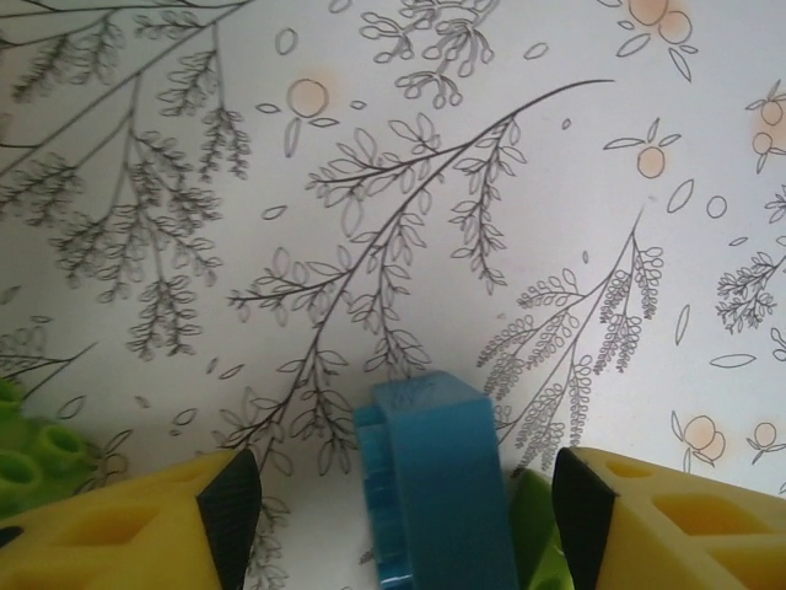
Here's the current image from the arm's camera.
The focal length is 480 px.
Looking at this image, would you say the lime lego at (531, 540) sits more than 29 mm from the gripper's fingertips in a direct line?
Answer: yes
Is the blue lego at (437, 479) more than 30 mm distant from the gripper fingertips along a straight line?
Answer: no
